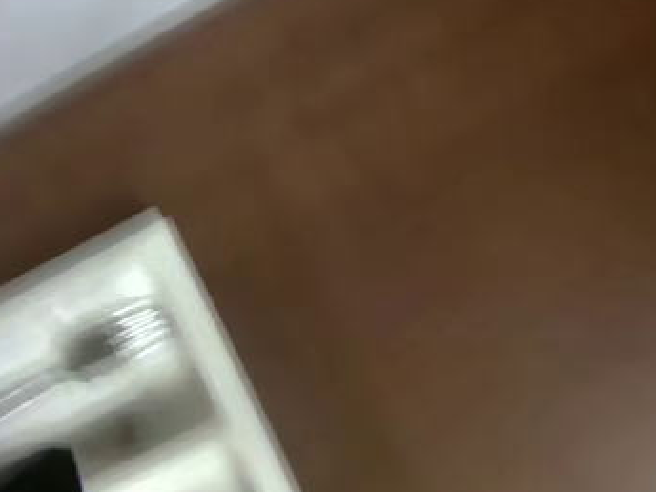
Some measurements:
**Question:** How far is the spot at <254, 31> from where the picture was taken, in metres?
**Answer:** 0.393 m.

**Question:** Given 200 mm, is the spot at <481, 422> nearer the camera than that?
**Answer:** Nope.

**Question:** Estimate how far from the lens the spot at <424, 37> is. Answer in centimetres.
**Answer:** 37.5 cm.

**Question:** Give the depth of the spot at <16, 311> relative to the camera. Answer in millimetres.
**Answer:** 360 mm.

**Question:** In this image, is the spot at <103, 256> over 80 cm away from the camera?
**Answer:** Nope.

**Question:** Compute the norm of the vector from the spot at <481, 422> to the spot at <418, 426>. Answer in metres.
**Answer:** 0.036 m.

